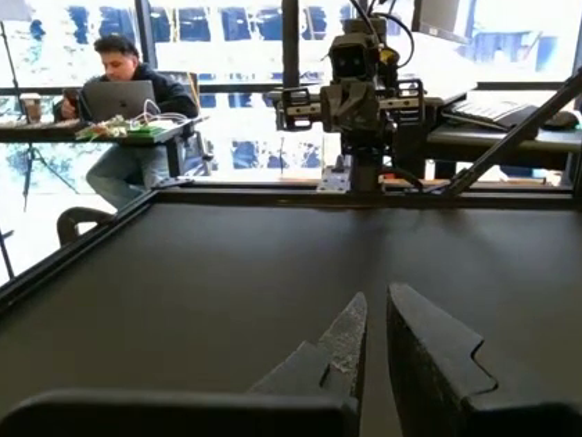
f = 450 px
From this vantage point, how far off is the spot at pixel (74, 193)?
3.064 meters.
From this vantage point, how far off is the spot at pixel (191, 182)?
0.839 meters.
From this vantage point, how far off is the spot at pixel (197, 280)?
0.510 meters.
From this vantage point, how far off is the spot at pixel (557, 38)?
2.784 meters.
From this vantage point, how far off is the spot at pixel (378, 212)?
0.695 meters.
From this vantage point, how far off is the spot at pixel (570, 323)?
0.401 meters.
